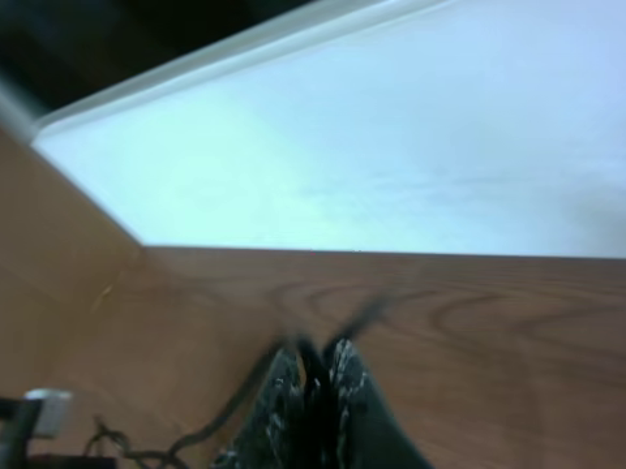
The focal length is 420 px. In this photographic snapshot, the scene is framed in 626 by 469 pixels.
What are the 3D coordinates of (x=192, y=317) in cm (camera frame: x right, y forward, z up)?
(-23.5, 81.9, -16.1)

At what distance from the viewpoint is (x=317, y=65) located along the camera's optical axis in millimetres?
454

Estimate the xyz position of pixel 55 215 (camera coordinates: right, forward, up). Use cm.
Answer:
(-58.0, 93.8, 4.3)

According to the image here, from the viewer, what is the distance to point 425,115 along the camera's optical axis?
1.479ft

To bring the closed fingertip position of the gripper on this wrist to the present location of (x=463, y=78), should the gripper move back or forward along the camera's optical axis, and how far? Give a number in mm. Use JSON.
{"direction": "forward", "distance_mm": 306}

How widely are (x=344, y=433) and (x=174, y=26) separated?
637mm

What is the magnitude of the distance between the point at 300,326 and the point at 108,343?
0.480 m

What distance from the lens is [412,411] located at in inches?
19.82

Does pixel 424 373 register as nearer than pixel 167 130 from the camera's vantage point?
Yes

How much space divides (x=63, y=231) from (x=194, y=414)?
0.566 m

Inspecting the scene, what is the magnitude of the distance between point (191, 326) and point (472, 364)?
20.36 inches

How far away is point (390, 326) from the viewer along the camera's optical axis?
59.5 cm

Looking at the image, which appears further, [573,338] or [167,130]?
[167,130]

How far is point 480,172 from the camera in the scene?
0.481 metres

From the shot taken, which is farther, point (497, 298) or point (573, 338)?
point (497, 298)

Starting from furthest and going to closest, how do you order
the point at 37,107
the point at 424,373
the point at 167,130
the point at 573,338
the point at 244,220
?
the point at 37,107 > the point at 244,220 > the point at 167,130 > the point at 424,373 > the point at 573,338

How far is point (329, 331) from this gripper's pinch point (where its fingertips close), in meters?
0.555

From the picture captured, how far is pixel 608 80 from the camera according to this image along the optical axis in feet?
1.161

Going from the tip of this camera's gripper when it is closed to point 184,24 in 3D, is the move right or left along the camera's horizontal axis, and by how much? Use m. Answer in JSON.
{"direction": "left", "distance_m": 0.173}

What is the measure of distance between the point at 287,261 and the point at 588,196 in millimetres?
492

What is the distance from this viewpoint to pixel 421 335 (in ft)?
1.848

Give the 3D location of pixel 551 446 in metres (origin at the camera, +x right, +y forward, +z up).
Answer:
(0.234, 0.418, -0.209)

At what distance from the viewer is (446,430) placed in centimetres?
47.2

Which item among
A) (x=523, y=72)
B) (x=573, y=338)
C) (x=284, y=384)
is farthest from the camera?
(x=573, y=338)

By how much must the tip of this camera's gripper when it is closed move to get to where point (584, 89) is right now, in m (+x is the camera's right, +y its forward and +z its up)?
(0.237, 0.272, 0.161)

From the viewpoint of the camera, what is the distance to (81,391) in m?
0.829

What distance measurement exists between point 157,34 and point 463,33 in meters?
0.443
